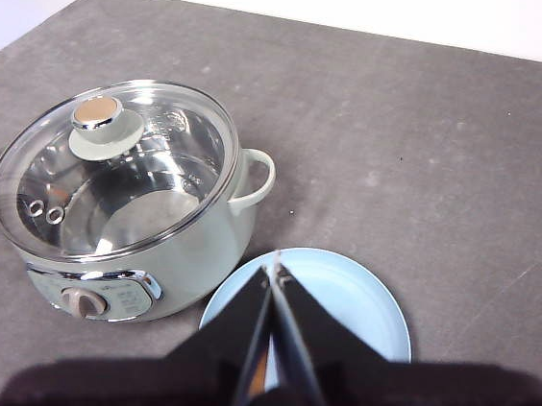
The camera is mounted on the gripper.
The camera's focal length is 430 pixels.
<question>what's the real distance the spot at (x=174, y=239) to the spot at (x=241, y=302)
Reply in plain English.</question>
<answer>The distance of the spot at (x=174, y=239) from the spot at (x=241, y=302) is about 284mm.</answer>
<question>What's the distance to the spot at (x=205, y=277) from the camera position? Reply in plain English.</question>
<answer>From the lens, the spot at (x=205, y=277) is about 434mm away.</answer>
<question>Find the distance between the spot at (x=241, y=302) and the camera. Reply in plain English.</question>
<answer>The distance from the camera to the spot at (x=241, y=302) is 103mm.</answer>
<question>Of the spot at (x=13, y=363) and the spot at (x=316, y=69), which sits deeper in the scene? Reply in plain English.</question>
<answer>Comparing the spot at (x=316, y=69) and the spot at (x=13, y=363), the more distant object is the spot at (x=316, y=69).</answer>
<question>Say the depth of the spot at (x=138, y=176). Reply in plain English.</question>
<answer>Looking through the camera, the spot at (x=138, y=176) is about 543mm away.</answer>
